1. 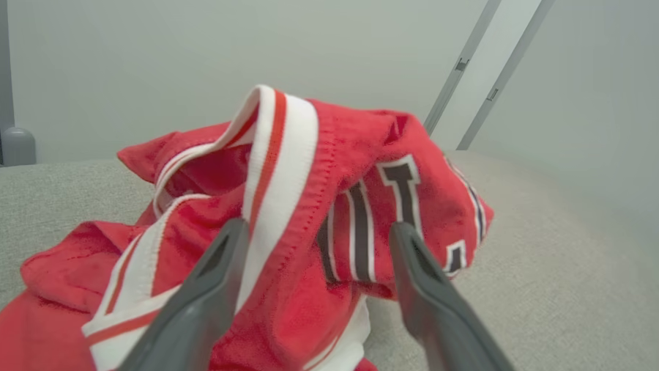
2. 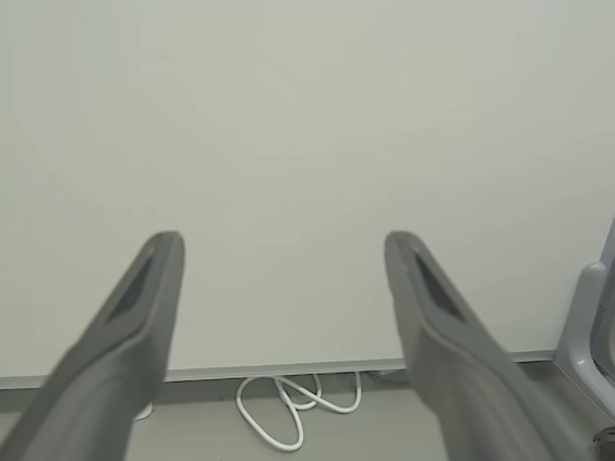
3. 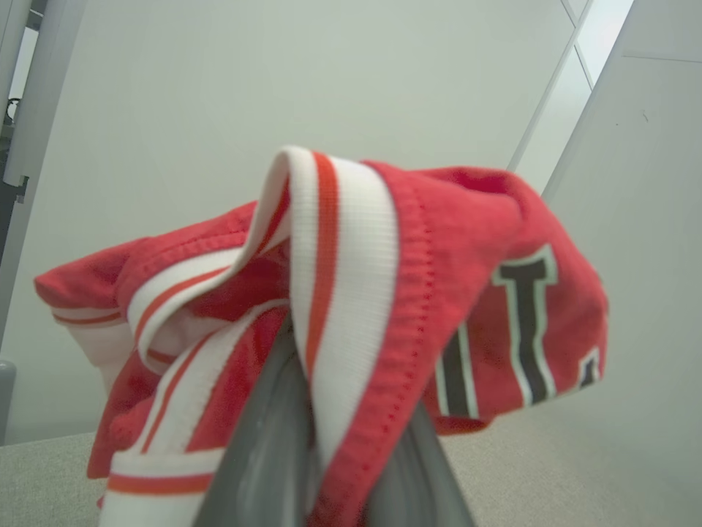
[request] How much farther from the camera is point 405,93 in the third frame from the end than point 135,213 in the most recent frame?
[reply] 20.9 in.
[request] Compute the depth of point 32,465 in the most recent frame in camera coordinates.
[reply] 10.6 in.
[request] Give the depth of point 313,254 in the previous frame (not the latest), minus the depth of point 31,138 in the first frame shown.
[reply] 8.9 in.
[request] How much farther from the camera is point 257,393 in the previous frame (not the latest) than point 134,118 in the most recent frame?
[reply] 16.2 in.
